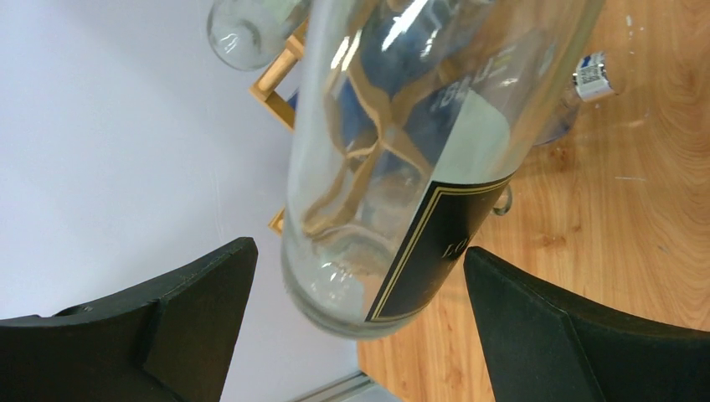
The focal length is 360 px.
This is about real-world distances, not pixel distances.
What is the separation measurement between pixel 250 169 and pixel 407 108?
590 mm

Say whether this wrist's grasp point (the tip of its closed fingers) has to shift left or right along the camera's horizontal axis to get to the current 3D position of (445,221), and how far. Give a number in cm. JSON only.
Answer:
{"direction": "right", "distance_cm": 2.6}

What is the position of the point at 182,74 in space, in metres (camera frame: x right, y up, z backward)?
(-0.292, 0.212, -0.583)

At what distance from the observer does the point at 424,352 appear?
57.3 centimetres

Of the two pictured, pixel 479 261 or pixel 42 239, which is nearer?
pixel 479 261

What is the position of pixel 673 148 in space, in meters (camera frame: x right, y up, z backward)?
(0.249, 0.045, -0.285)

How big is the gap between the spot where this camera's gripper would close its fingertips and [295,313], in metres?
0.597

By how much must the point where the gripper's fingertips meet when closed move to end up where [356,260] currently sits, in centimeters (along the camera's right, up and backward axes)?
(-0.1, -0.1, 1.9)

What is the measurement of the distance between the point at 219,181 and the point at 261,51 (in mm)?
291

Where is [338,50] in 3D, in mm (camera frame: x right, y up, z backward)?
(-6, 44, -102)

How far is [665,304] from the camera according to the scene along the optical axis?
30.1 cm

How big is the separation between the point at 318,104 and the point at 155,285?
0.226 ft

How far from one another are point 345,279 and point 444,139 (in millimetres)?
67

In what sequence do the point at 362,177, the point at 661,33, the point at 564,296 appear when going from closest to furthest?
1. the point at 564,296
2. the point at 362,177
3. the point at 661,33

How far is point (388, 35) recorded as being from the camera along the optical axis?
0.305 feet

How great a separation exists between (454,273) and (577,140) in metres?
0.234

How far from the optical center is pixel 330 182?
0.121 m

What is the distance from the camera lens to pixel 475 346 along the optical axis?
48.2 cm

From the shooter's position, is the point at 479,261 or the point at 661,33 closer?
the point at 479,261

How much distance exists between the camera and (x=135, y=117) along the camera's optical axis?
0.550 m

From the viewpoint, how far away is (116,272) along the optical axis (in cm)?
54.6

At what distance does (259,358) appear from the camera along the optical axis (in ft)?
2.180

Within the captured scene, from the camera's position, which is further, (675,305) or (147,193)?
(147,193)

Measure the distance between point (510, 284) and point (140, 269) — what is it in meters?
0.605

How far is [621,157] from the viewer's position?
1.035ft

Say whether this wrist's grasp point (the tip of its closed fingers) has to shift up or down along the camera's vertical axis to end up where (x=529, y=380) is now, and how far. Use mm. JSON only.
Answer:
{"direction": "down", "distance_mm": 26}

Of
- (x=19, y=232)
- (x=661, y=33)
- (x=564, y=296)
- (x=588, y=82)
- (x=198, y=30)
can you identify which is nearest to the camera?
(x=564, y=296)
